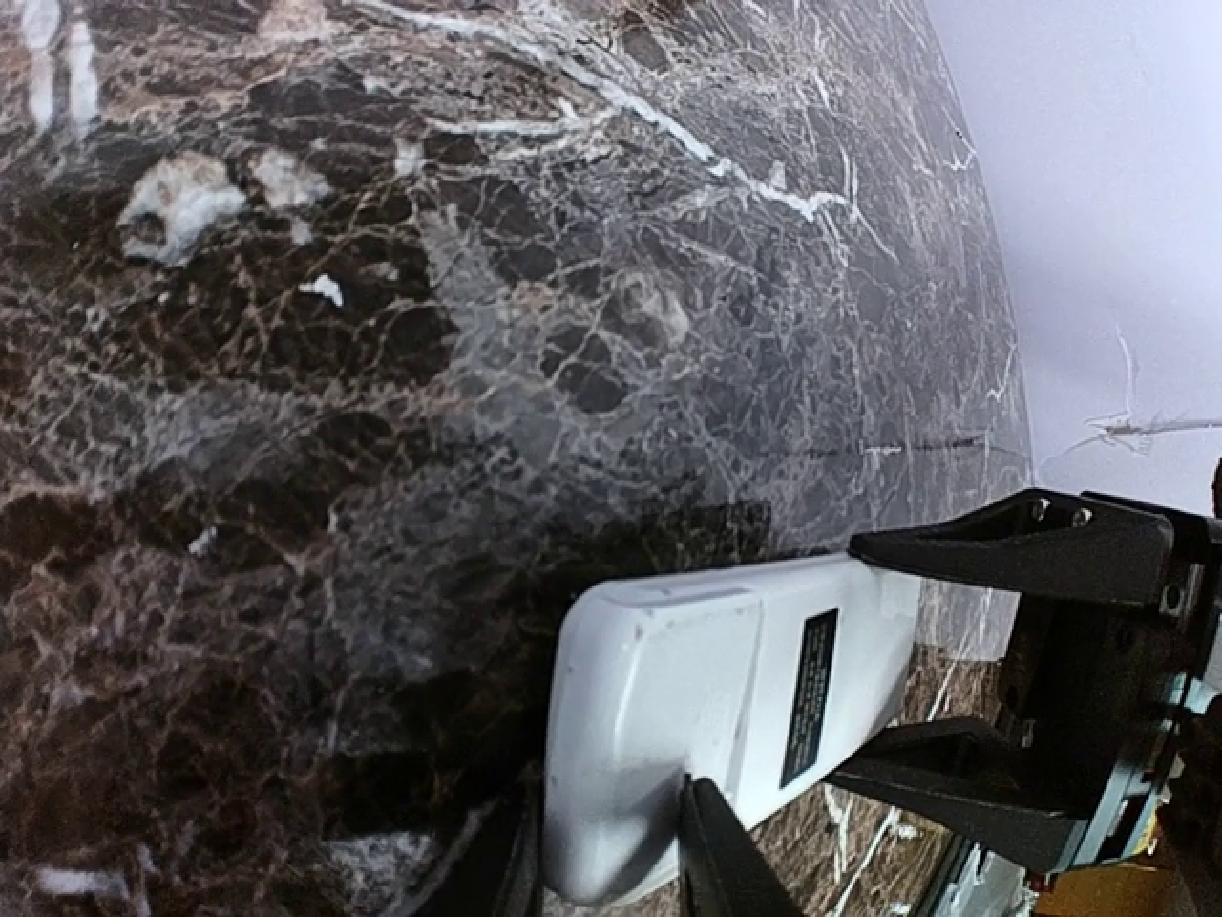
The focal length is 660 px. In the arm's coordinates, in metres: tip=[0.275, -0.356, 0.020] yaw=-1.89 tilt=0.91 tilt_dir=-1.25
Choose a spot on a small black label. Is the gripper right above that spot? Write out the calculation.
Small black label: at (821, 629)
Where the gripper would land: (610, 808)
Error right in the picture ≈ 0.052 m
Error up in the picture ≈ 0.022 m
Picture right, in the arm's axes = (cos(yaw), sin(yaw)) = (cos(-1.89), sin(-1.89)) = (-0.314, -0.949)
Picture up, in the arm's axes = (-sin(yaw), cos(yaw)) = (0.949, -0.314)
Move = error right × picture right + error up × picture up = 0.052 × (-0.314, -0.949) + 0.022 × (0.949, -0.314) = (0.005, -0.056) m
Target = tip + move = (0.275, -0.356) + (0.005, -0.056) = (0.280, -0.412) m
Distance to move = √(0.005² + (-0.056)²) = 0.056 m
Lined up (within 0.02 m)? 0.056 ≥ 0.02, so no
